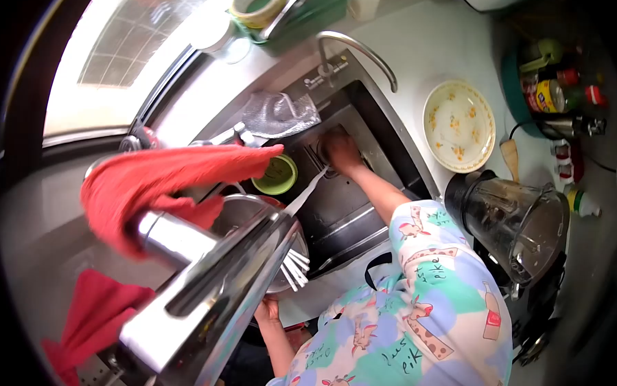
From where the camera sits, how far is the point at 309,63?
1.343 ft

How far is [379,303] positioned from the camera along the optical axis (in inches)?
11.14

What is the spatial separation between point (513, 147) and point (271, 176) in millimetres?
701

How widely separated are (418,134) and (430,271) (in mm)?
317

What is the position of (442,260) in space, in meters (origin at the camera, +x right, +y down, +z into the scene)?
(0.151, 0.076, 0.195)

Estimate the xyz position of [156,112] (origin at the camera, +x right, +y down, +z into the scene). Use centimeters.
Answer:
(-39.5, -20.8, 41.1)

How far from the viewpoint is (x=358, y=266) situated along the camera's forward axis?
1.631 feet

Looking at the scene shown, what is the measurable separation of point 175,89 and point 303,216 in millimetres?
596

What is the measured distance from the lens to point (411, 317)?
177 millimetres

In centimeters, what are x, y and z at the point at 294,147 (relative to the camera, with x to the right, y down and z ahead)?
(-4.5, -14.9, 68.0)

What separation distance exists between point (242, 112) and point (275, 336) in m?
0.55

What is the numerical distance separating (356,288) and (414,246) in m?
0.28

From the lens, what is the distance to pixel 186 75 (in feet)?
1.24

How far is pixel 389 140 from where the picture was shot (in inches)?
23.17

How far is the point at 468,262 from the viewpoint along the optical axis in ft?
0.56

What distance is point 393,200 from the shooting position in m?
0.37

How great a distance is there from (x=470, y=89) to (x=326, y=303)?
66.9 cm

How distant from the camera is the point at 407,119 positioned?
40.2cm
